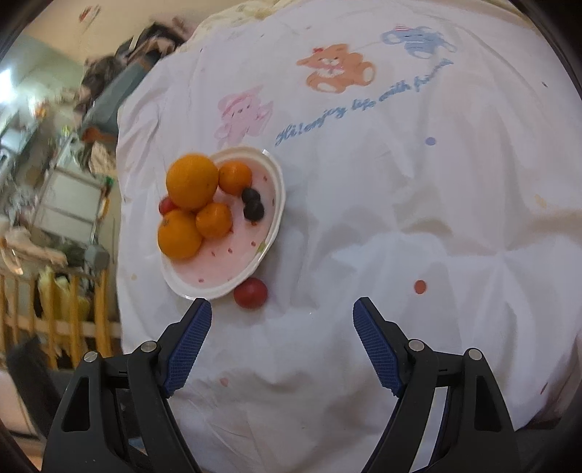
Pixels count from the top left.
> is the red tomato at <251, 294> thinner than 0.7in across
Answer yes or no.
No
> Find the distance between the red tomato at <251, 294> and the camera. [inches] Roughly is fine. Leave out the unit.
8
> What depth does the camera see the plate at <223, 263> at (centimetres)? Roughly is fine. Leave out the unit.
25
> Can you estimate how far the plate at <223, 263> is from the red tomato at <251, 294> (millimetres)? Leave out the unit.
68
